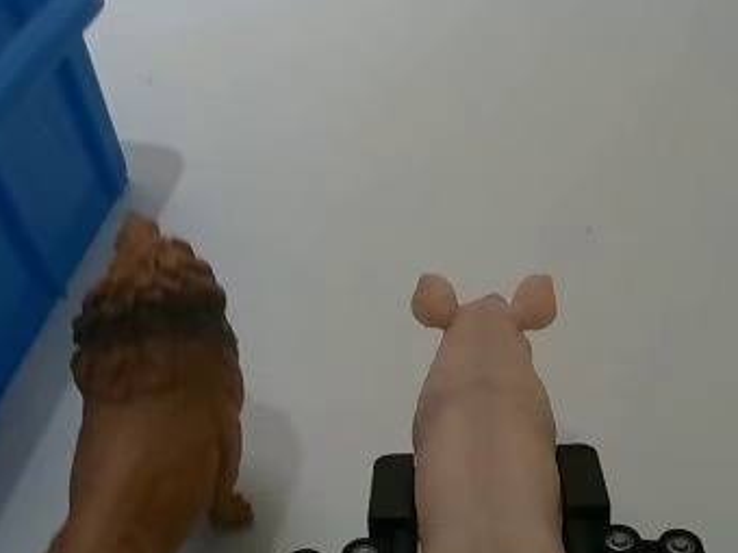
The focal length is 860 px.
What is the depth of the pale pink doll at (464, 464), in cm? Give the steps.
Physical span ~ 2.5 cm
Opposite edges: (416, 468), (554, 459)
Span in pixels = sqrt((554 - 416)**2 + (468 - 459)**2) = 138 px
Depth = focal length * physical span / span in pixels = 860 * 2.5 / 138 = 15.6 cm
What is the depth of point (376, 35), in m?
0.360
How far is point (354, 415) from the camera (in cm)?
23.0
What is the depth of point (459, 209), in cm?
28.5
